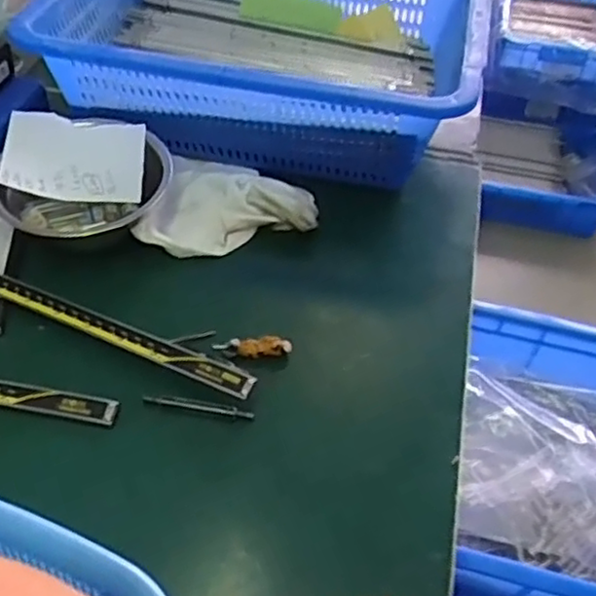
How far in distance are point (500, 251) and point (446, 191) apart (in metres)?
1.082

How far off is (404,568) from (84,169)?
34.7cm

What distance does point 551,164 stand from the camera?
1.456 m

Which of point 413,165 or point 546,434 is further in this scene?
point 546,434

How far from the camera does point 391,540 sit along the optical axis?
390 mm

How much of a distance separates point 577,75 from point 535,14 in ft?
0.868

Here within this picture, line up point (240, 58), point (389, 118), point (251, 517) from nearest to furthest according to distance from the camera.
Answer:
point (251, 517) < point (389, 118) < point (240, 58)

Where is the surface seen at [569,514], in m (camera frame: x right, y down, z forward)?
(0.260, 0.208, 0.685)

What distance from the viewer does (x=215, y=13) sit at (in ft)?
2.089

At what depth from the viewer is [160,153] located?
0.518 m

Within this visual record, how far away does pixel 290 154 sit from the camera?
53.8 centimetres

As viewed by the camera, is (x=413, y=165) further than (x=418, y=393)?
Yes

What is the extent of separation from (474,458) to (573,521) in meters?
0.105

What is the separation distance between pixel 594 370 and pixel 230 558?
0.519m

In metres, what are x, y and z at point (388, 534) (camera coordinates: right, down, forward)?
(0.050, 0.131, 0.391)

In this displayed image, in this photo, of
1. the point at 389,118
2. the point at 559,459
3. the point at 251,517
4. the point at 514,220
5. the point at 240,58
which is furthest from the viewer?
the point at 514,220

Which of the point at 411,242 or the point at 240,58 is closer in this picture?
the point at 411,242

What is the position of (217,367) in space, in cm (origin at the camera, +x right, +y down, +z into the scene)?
(-4.9, 4.3, 42.4)

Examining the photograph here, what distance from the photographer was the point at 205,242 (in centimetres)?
50.5

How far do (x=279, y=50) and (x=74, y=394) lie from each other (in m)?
0.355

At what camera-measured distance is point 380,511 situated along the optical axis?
396mm

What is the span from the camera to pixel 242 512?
0.407 meters

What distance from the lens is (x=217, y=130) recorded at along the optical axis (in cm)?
53.8
